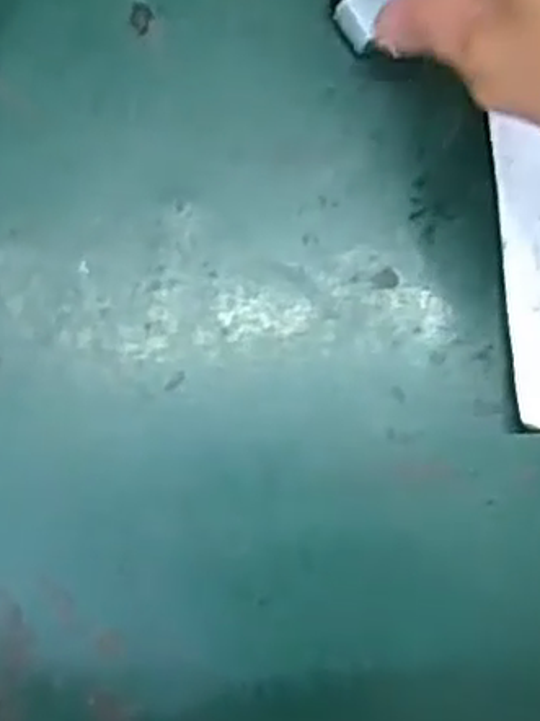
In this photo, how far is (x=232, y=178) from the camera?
1.102ft

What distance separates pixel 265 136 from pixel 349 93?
0.030 meters

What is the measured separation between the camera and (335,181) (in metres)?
0.338

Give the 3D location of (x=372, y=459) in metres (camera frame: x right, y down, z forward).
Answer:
(0.032, 0.031, 0.335)

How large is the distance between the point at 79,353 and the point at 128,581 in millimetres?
72

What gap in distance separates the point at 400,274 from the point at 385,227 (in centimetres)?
1.6

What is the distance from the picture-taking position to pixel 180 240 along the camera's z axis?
1.095 feet

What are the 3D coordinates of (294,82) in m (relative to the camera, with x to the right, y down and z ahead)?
(0.008, -0.089, 0.337)

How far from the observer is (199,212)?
0.335 meters

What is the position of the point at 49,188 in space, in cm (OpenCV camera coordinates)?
(-7.0, -5.5, 33.3)

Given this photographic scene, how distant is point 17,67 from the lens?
1.098 ft

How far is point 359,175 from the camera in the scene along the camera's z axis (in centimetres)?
33.9

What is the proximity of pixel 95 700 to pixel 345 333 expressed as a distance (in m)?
0.137

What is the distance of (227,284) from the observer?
0.334 metres

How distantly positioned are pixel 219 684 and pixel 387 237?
0.485ft

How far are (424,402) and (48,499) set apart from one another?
12.2cm

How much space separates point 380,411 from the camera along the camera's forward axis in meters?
0.335

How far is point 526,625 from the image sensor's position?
1.091ft
